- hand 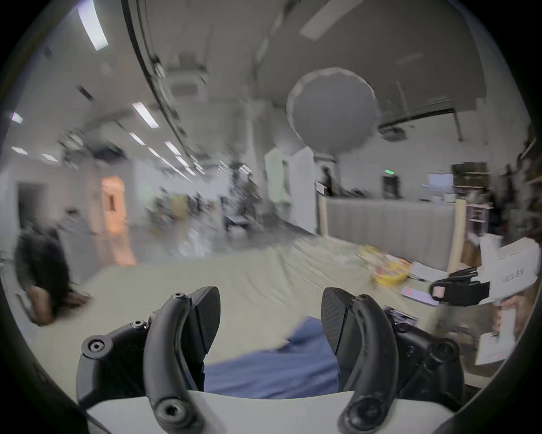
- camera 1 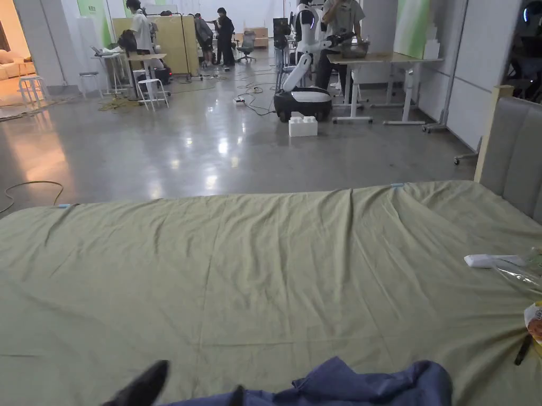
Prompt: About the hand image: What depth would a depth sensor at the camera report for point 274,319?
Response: 0.49 m.

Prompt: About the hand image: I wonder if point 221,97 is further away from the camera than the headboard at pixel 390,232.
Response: Yes.

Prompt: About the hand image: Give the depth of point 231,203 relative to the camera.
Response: 4.29 m.

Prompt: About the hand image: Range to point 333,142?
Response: 1.36 m.

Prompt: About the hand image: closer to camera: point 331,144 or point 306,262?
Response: Point 306,262.

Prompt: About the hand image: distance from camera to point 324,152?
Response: 1.45 m.

